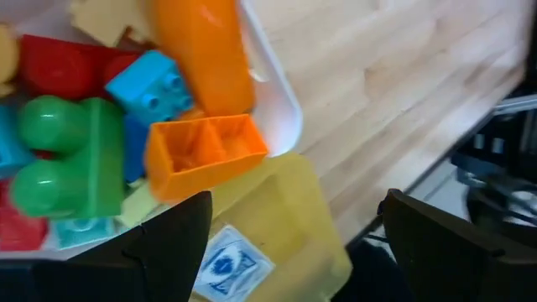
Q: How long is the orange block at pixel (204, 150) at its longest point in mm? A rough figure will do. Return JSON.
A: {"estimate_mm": 71}
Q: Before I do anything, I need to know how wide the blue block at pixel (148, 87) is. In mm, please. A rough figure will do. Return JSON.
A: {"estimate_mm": 33}
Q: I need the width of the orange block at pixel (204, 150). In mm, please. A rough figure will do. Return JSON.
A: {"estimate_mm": 43}
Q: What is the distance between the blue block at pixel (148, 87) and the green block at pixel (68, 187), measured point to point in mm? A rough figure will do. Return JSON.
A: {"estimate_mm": 62}
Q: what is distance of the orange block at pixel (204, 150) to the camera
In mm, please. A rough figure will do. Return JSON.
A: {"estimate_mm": 167}
